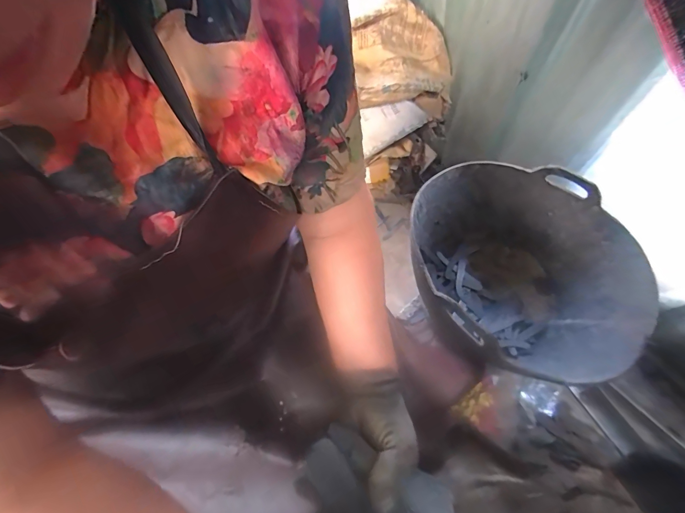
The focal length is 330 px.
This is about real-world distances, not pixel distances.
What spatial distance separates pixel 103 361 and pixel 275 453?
0.712ft

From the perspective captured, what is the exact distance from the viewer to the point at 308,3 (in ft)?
0.677

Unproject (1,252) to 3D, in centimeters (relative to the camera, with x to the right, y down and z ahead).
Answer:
(-17.2, -0.2, 16.8)

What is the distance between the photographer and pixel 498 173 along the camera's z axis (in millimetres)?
690

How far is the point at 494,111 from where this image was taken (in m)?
0.964

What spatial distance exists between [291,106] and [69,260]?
0.162m

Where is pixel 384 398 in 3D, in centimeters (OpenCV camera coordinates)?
(4.2, 14.1, 33.3)

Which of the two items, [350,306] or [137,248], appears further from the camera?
[350,306]

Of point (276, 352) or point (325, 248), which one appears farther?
point (276, 352)

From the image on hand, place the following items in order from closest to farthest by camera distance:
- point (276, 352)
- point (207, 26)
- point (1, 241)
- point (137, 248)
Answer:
point (1, 241)
point (207, 26)
point (137, 248)
point (276, 352)

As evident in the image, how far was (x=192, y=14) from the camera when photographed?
7.30 inches

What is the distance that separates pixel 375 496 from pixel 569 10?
0.918m

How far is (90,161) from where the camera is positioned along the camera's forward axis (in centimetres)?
18.8

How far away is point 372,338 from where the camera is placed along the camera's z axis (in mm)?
350

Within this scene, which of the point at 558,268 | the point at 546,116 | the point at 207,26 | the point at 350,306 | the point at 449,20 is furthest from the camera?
the point at 449,20

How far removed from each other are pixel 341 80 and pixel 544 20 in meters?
0.750

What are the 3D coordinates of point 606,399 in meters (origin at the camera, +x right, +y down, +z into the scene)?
(0.776, 0.421, 0.984)

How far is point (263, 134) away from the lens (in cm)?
22.9

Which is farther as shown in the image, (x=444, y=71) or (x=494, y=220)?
(x=444, y=71)

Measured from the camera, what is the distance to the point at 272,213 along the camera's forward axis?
0.274m

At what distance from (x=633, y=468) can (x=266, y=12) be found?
4.388 feet

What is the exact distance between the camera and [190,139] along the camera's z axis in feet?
0.684

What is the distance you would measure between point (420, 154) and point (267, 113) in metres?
1.166
